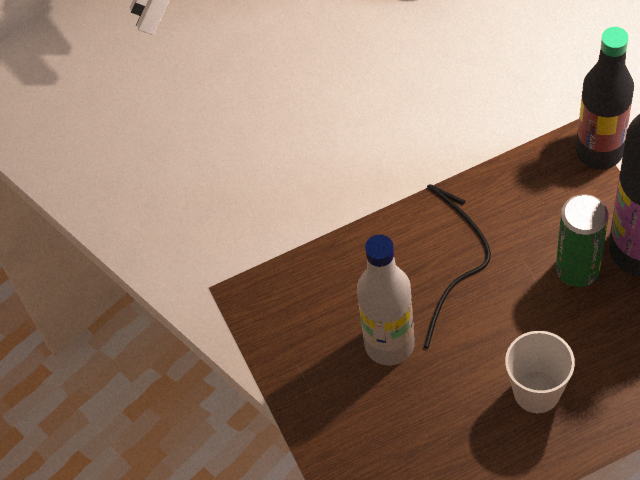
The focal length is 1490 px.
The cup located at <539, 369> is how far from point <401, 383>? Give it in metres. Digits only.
0.16
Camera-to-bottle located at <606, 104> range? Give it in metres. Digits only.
1.75
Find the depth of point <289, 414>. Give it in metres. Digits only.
1.74
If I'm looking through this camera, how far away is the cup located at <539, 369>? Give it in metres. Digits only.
1.73
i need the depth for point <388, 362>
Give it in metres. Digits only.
1.75
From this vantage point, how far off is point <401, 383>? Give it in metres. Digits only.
1.75
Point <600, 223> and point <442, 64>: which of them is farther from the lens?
point <442, 64>
